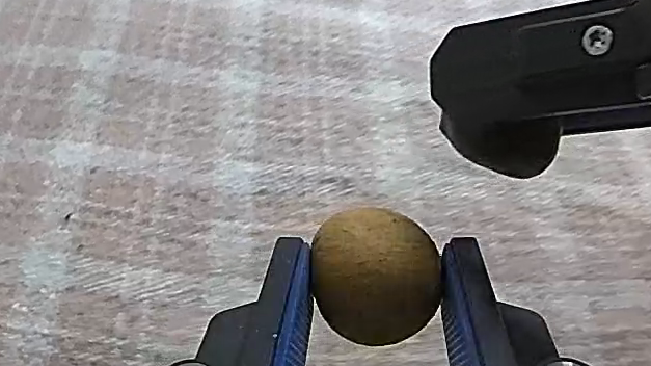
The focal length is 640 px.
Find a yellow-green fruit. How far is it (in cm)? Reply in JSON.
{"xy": [375, 257], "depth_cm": 11.2}
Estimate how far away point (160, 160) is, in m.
0.18
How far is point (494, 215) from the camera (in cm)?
19.4
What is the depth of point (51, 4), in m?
0.21
